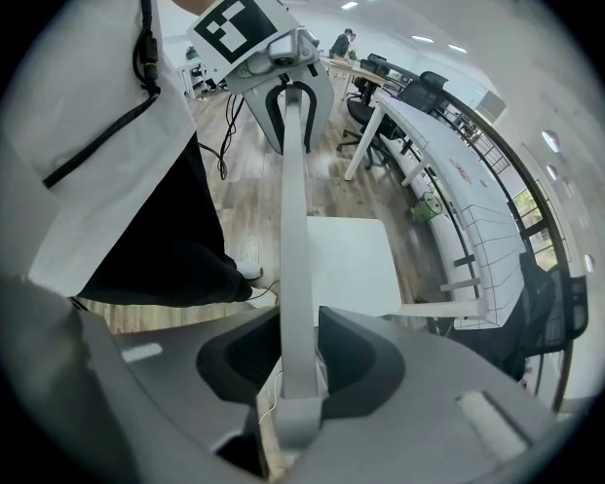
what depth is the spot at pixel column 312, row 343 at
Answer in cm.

7.4 centimeters

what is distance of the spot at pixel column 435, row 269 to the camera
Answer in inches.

42.1 inches

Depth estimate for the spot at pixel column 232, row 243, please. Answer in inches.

37.7 inches

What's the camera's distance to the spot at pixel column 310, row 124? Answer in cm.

15.8 centimeters

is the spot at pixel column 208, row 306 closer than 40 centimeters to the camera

nope

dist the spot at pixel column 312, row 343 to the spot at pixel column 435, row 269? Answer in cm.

158.4 centimeters

